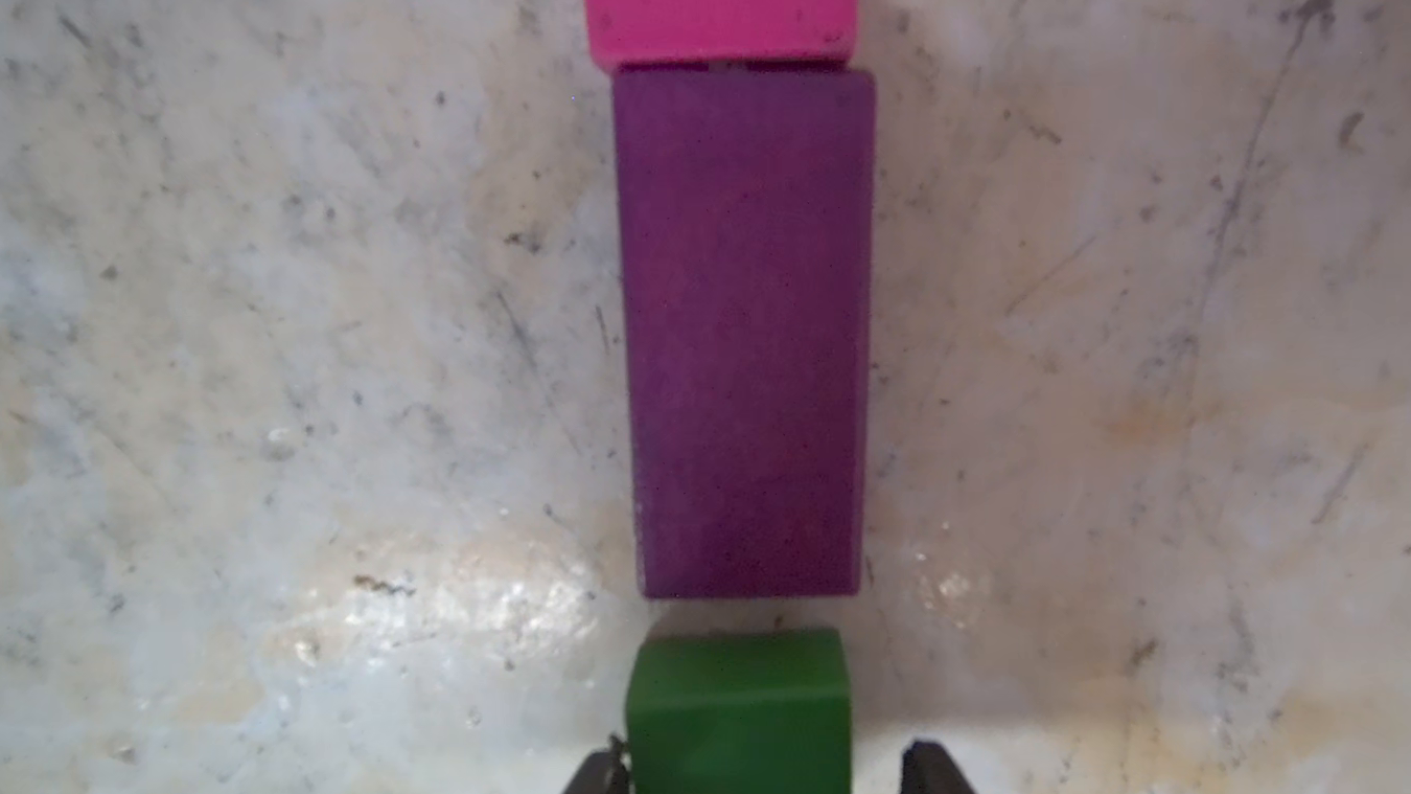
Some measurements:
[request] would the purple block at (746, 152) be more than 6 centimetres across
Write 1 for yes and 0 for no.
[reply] 0
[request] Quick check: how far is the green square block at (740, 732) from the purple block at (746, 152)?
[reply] 7 centimetres
